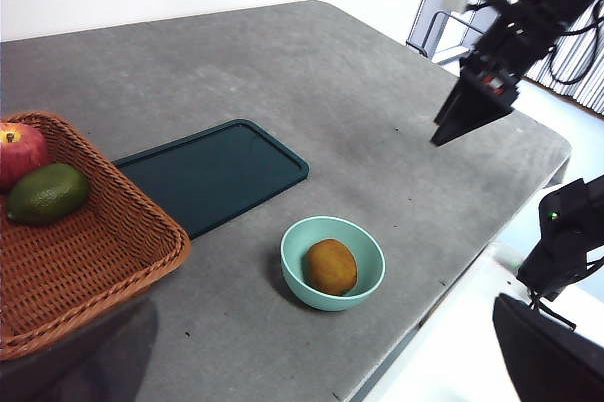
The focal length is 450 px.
Is the Euclidean distance from the gripper fingertips to the golden oval fruit greater than 800 millimetres? True or false?
=> False
In a straight line, is the bowl near 332,300 more than 100 millimetres from where the gripper's fingertips are? True or false?
=> True
